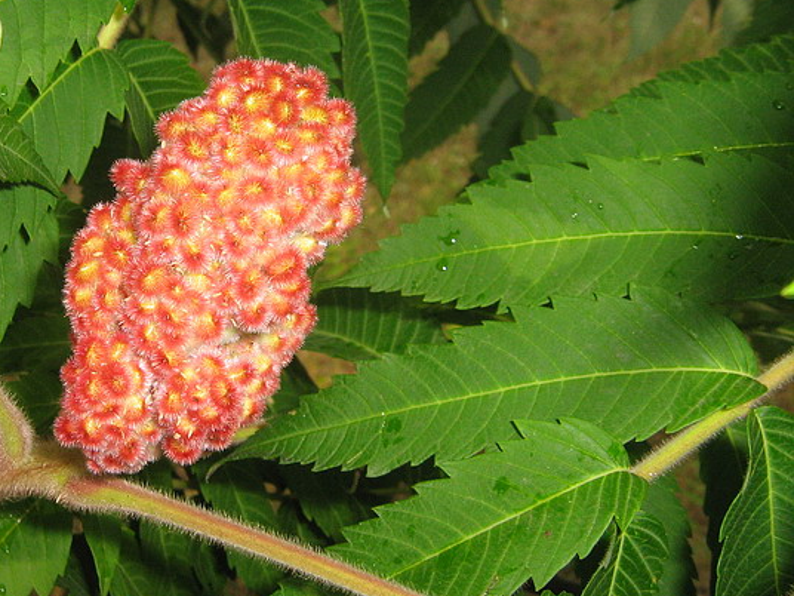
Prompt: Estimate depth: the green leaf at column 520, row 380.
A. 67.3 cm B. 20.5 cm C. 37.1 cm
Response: C

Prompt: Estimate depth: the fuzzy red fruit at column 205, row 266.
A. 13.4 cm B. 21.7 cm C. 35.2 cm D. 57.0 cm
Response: C

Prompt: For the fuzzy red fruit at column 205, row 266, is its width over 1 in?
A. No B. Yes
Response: B

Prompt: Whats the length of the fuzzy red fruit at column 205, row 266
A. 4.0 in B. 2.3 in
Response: A

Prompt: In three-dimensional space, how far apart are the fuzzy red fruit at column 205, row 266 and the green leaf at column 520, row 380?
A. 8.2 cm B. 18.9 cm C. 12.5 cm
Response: A

